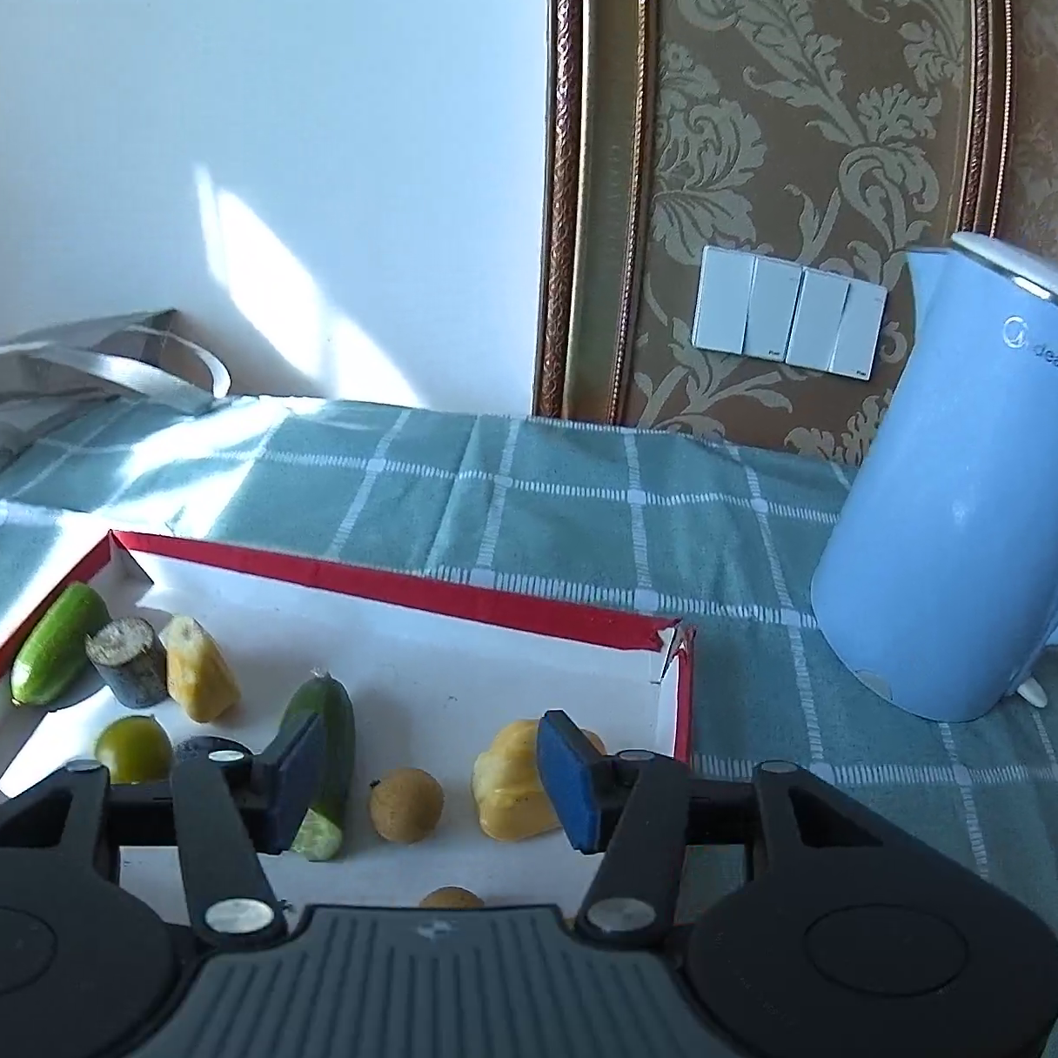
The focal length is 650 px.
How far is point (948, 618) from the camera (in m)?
0.243
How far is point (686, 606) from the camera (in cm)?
33.5
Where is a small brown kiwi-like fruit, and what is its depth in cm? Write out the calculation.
Location: (405, 800)
Edge pixels: (369, 806), (442, 806)
Apparent size = 442 - 369 = 73 px
Actual size ≈ 2.7 cm
Depth = focal length * actual size / apparent size = 650 * 2.7 / 73 = 24.0 cm
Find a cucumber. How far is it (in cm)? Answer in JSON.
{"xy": [48, 663], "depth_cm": 27.5}
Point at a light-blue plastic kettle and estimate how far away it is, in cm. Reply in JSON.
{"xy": [957, 560], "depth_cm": 23.2}
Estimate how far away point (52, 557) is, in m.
0.373
